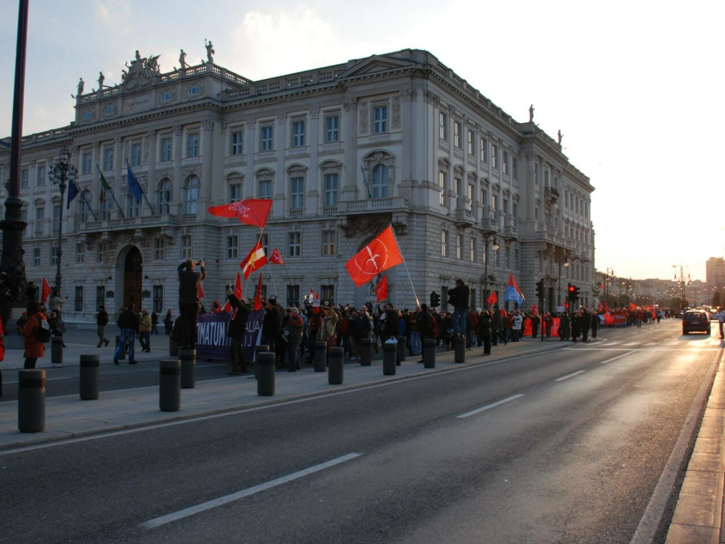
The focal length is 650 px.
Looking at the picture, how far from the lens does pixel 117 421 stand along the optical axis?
978 cm

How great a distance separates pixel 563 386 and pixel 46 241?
60891 millimetres

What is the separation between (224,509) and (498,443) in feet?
14.1

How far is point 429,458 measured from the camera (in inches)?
306

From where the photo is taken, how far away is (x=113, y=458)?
7.60 metres

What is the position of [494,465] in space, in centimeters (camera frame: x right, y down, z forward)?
(153, 223, 752)

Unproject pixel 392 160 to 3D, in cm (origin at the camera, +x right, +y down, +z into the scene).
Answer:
(208, -779, 4558)

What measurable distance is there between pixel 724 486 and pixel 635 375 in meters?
12.1

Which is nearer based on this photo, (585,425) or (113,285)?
(585,425)

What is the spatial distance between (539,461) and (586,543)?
2.65 metres

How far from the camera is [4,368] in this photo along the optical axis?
1763 cm

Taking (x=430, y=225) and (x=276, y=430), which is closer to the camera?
(x=276, y=430)

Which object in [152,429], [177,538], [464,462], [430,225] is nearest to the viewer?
[177,538]

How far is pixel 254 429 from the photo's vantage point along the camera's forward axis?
31.1ft

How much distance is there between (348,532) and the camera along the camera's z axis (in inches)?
204

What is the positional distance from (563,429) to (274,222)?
4188 centimetres

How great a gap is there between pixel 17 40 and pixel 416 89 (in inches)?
1163

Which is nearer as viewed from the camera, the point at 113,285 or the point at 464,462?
the point at 464,462

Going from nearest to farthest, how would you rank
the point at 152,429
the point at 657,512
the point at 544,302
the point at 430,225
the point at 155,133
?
the point at 657,512
the point at 152,429
the point at 430,225
the point at 155,133
the point at 544,302

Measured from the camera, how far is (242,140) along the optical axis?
52.6 metres

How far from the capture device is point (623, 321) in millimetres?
69873

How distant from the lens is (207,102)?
2038 inches

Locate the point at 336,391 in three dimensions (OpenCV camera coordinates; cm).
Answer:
(-56, 261, 1413)
